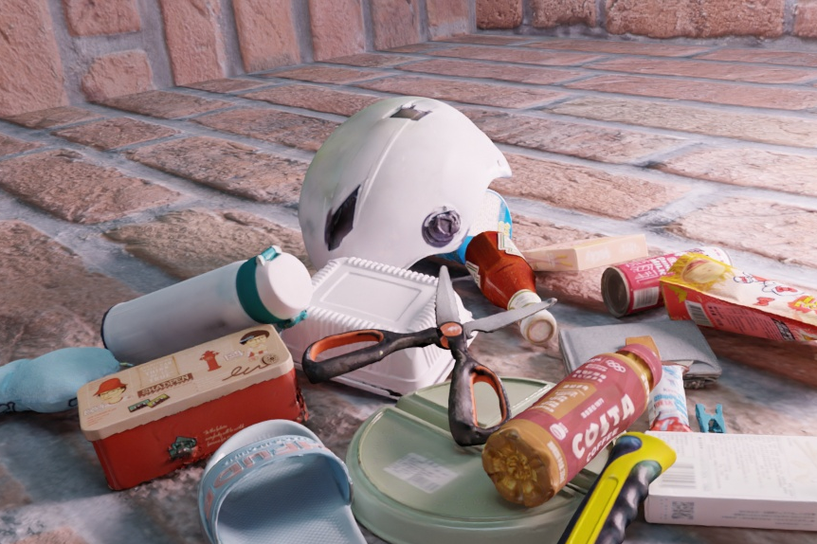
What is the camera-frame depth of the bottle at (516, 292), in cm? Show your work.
Edges: (473, 237), (552, 340)
Actual span across the line of sight ~ 13.8 cm
Apparent span = sqrt((552 - 473)**2 + (340 - 237)**2) = 130 px
Focal length ~ 870 px
Depth = focal length * actual span / apparent span = 870 * 13.8 / 130 = 92.4 cm
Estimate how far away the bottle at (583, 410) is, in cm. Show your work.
Edges: (497, 488), (655, 344)
Actual span across the line of sight ~ 15.4 cm
Apparent span = sqrt((655 - 497)**2 + (488 - 344)**2) = 214 px
Depth = focal length * actual span / apparent span = 870 * 15.4 / 214 = 62.6 cm
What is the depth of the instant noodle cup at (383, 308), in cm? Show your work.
Edges: (288, 349), (448, 350)
Actual span across the line of sight ~ 15.1 cm
Apparent span = sqrt((448 - 288)**2 + (350 - 349)**2) = 160 px
Depth = focal length * actual span / apparent span = 870 * 15.1 / 160 = 82.1 cm
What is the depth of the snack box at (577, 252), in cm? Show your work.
Edges: (528, 263), (647, 246)
Actual span across the line of sight ~ 13.4 cm
Apparent span = sqrt((647 - 528)**2 + (263 - 246)**2) = 120 px
Depth = focal length * actual span / apparent span = 870 * 13.4 / 120 = 97.2 cm
